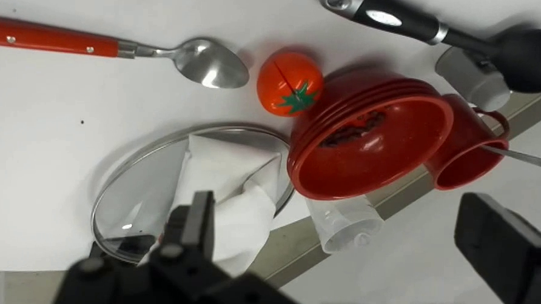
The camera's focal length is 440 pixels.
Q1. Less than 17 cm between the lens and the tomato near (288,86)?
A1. No

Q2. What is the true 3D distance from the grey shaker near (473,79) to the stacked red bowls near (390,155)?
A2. 11.1 cm

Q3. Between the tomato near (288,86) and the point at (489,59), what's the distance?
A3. 22.7 cm

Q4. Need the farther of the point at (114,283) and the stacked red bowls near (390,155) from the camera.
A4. The stacked red bowls near (390,155)

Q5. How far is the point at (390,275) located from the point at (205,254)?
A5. 222.8 cm

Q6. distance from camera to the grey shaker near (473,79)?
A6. 44.3 cm

